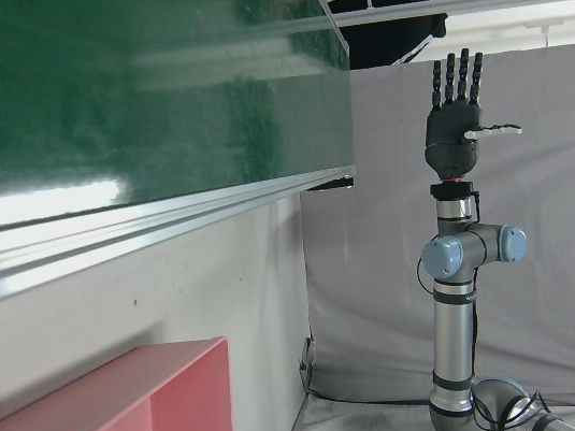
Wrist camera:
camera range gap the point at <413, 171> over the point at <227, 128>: 3.6 feet
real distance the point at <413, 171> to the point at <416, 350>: 1.8 feet
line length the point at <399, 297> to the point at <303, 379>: 1.2 feet
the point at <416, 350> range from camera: 4.9 feet
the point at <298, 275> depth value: 4.8 feet
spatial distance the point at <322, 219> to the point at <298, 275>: 0.6 feet
